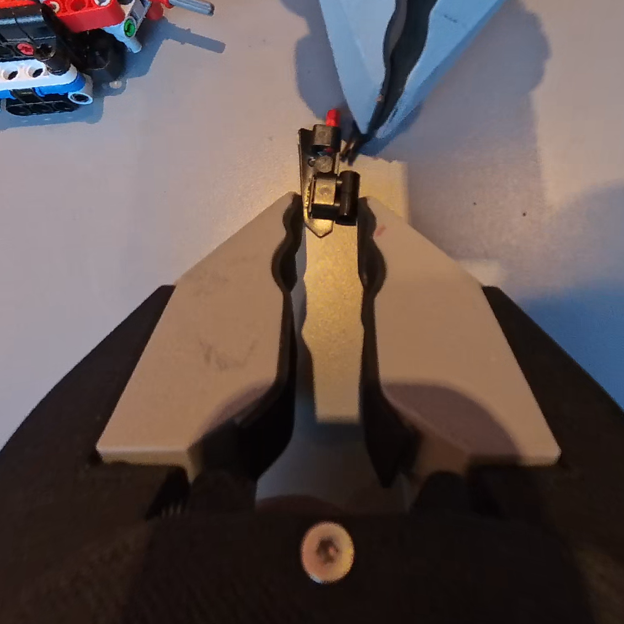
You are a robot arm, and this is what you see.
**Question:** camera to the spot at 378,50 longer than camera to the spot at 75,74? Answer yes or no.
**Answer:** no

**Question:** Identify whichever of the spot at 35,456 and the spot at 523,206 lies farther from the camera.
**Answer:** the spot at 523,206

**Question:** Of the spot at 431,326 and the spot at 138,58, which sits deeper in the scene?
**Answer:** the spot at 138,58

